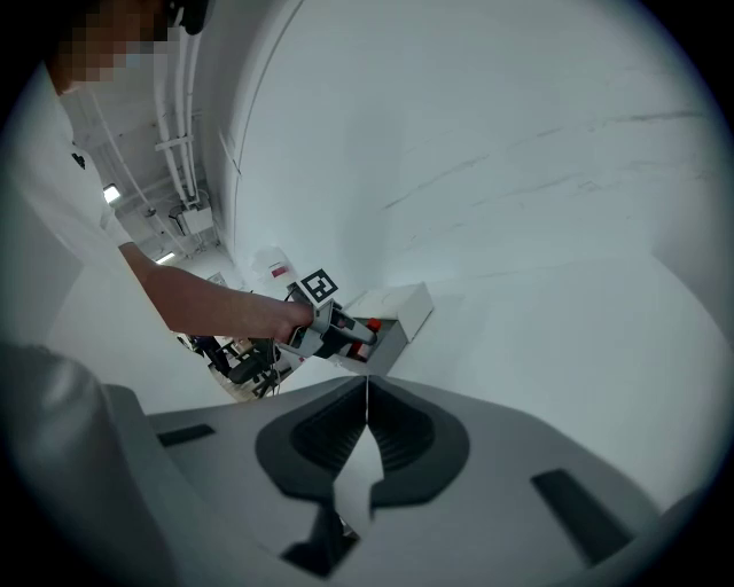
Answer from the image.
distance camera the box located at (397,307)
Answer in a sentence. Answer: Relative to the camera, the box located at (397,307) sits at a depth of 36.9 cm.
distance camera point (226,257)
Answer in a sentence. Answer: Relative to the camera, point (226,257) sits at a depth of 370.8 cm.
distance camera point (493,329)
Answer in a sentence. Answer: Relative to the camera, point (493,329) sits at a depth of 25.9 cm.
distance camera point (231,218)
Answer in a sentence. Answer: Relative to the camera, point (231,218) sits at a depth of 195.2 cm.
